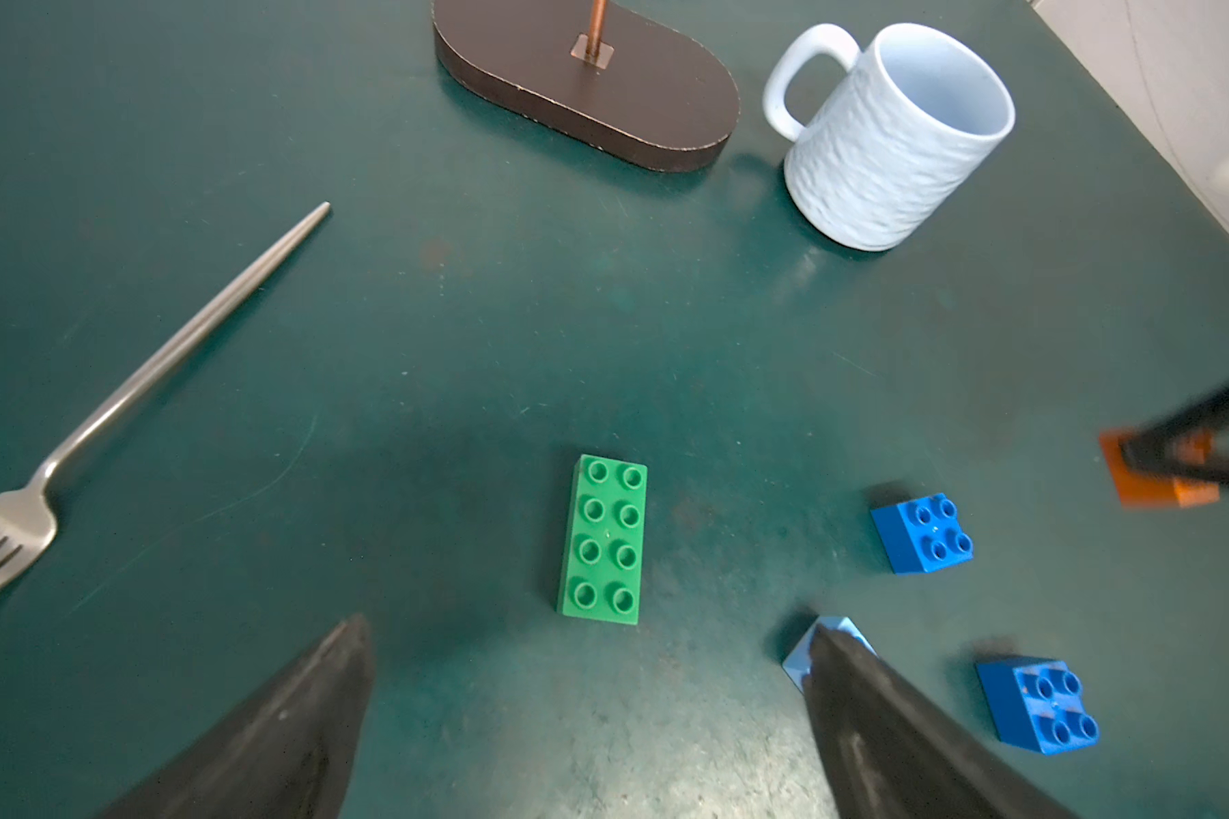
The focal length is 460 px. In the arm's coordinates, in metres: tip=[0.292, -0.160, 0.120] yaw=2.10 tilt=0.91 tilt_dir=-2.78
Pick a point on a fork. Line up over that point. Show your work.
Fork: at (119, 405)
Going straight down, the gripper lands at: (538, 639)
Offset right in the image ≈ -0.179 m
Offset up in the image ≈ 0.085 m
Image right, in the arm's axes = (cos(yaw), sin(yaw)) = (cos(2.10), sin(2.10)) = (-0.505, 0.863)
Image up, in the arm's axes = (-sin(yaw), cos(yaw)) = (-0.863, -0.505)
Move = offset right · image right + offset up · image up = -0.179 · (-0.505, 0.863) + 0.085 · (-0.863, -0.505) = (0.017, -0.197) m
New position = tip + move = (0.292, -0.160) + (0.017, -0.197) = (0.309, -0.357) m
Distance to move = √(0.017² + (-0.197)²) = 0.198 m
Lined up already (within 0.02 m)? 0.198 ≥ 0.02, so no
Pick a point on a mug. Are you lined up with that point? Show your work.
Mug: at (892, 142)
Going straight down, the gripper lands at: (538, 639)
Offset right in the image ≈ 0.184 m
Offset up in the image ≈ 0.236 m
Image right, in the arm's axes = (cos(yaw), sin(yaw)) = (cos(2.10), sin(2.10)) = (-0.505, 0.863)
Image up, in the arm's axes = (-sin(yaw), cos(yaw)) = (-0.863, -0.505)
Move = offset right · image right + offset up · image up = 0.184 · (-0.505, 0.863) + 0.236 · (-0.863, -0.505) = (-0.297, 0.040) m
New position = tip + move = (0.292, -0.160) + (-0.297, 0.040) = (-0.005, -0.120) m
Distance to move = √((-0.297)² + 0.040²) = 0.300 m
Lined up (within 0.02 m)? 0.300 ≥ 0.02, so no
